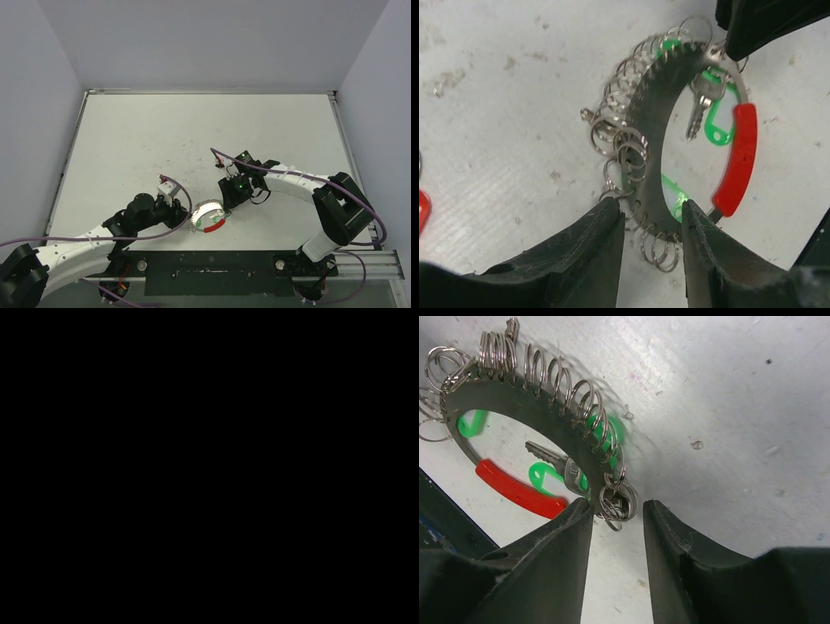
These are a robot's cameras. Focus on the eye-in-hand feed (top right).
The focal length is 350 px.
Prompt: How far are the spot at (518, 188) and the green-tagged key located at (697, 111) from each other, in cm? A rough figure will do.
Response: 12

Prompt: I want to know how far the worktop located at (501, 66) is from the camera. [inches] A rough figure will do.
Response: 8

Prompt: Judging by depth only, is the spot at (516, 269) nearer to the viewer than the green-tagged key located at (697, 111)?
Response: Yes.

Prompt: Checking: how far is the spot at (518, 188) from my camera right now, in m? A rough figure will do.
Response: 0.19

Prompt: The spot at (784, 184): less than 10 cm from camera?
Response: No.

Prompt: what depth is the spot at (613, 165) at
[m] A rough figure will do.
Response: 0.21

